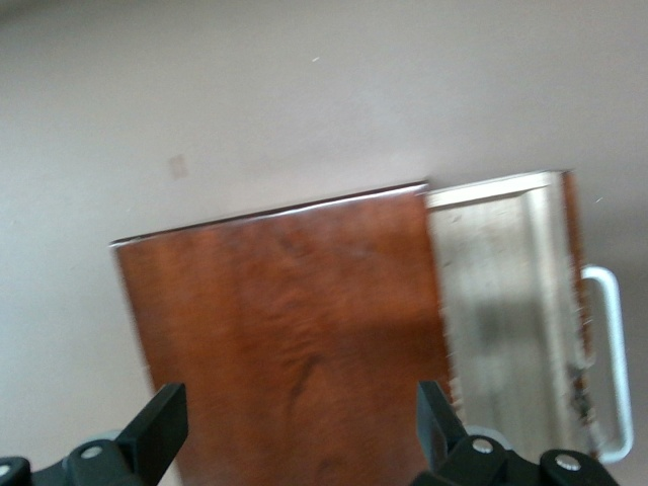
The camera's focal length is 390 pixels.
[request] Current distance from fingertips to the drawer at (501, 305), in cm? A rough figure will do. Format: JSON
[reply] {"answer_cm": 24}
